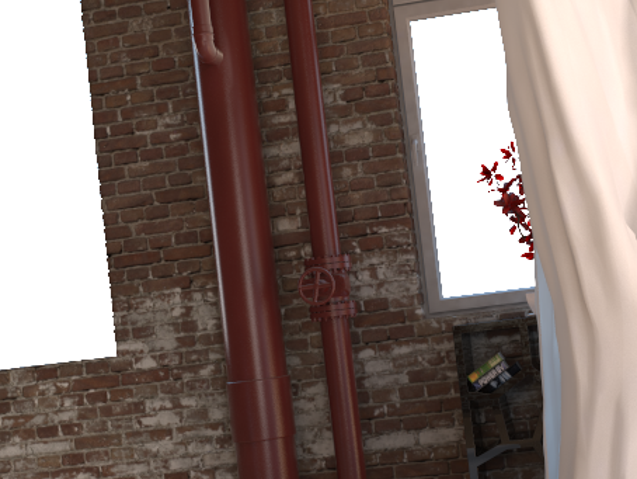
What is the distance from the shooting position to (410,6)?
549 cm

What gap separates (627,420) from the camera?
5.64 feet

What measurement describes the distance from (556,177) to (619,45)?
0.24 m

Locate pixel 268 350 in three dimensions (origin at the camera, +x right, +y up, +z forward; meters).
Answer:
(-0.20, -0.47, 5.23)

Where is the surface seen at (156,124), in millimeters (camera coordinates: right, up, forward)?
(-732, 522, 5667)

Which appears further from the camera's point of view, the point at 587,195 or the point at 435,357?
the point at 435,357

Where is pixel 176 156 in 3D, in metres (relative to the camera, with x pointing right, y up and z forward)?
(-0.64, 0.37, 5.65)

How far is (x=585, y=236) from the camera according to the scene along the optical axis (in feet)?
5.74

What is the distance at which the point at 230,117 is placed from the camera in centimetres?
527

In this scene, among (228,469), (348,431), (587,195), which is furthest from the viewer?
(228,469)

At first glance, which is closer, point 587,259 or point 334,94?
point 587,259

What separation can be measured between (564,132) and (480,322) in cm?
339

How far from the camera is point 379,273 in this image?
541 centimetres

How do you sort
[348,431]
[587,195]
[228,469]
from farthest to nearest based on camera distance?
1. [228,469]
2. [348,431]
3. [587,195]

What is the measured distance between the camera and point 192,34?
5.15 m

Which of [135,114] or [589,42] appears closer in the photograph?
[589,42]

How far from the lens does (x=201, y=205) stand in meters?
5.61

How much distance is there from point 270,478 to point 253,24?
2.00 metres

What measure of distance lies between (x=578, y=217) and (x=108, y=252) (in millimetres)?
4168

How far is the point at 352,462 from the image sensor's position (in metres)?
5.16

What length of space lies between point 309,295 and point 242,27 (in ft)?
3.93

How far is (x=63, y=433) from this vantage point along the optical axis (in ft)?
18.8

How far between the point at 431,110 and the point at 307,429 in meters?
1.51
